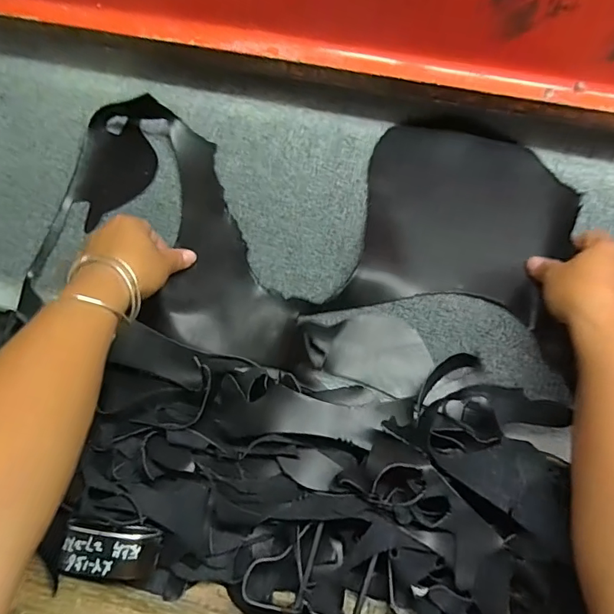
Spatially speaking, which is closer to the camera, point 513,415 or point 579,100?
point 513,415

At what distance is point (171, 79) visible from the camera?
23.13 inches

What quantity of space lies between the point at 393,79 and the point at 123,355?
38.6 centimetres

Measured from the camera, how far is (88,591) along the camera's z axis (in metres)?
0.37

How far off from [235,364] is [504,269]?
27.8cm

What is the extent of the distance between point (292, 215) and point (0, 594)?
387 millimetres

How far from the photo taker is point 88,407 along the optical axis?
12.88 inches

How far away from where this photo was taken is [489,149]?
20.39 inches

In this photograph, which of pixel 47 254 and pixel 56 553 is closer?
pixel 56 553

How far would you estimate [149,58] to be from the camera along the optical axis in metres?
0.56

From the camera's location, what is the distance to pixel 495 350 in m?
0.44

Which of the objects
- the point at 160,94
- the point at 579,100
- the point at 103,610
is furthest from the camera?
the point at 160,94

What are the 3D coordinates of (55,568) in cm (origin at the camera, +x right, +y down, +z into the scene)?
(-20.4, 21.1, 38.3)

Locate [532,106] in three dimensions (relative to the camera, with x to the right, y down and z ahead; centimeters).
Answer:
(22.3, -19.8, 46.7)

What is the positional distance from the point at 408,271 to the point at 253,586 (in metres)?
0.31

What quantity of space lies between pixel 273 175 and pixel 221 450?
0.970 feet

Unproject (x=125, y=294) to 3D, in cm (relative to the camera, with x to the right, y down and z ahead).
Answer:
(-14.5, -1.0, 37.7)

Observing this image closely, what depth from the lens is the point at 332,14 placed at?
0.46 meters

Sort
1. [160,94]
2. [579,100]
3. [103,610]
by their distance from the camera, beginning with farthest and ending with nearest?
[160,94] → [579,100] → [103,610]

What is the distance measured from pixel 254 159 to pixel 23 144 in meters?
0.27

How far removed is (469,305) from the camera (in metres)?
0.46

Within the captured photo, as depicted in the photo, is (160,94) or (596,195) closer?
(596,195)

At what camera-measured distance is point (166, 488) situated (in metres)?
0.42
